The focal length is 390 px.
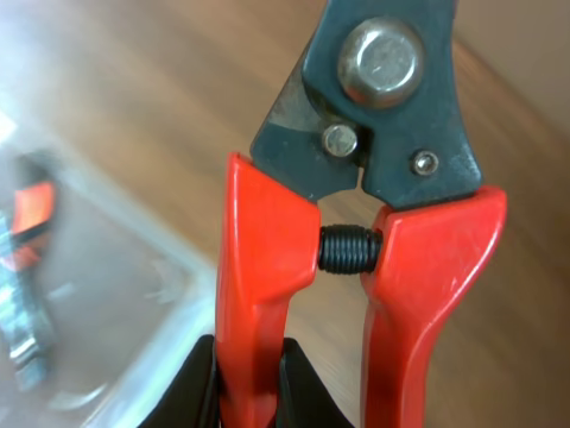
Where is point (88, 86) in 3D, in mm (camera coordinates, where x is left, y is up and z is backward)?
(173, 112, -322)

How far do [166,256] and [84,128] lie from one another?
0.433 feet

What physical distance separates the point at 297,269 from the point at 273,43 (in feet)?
1.13

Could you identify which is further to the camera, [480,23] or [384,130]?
[480,23]

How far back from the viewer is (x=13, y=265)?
0.30 meters

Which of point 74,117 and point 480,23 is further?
point 480,23

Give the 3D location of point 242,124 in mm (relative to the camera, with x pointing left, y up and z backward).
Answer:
(40, 84, -360)

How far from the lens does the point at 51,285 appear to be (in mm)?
304

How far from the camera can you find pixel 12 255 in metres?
0.30

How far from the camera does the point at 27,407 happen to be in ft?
0.97

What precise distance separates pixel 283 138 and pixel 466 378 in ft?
1.40

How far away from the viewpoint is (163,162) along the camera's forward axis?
0.34m

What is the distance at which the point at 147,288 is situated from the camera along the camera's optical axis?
1.074ft

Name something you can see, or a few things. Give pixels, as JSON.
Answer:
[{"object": "cutters", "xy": [369, 226]}]

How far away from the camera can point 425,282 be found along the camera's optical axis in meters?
0.08

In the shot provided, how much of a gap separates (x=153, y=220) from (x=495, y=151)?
1.209 ft

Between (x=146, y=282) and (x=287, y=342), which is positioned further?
(x=146, y=282)

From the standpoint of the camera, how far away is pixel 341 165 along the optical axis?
3.15 inches
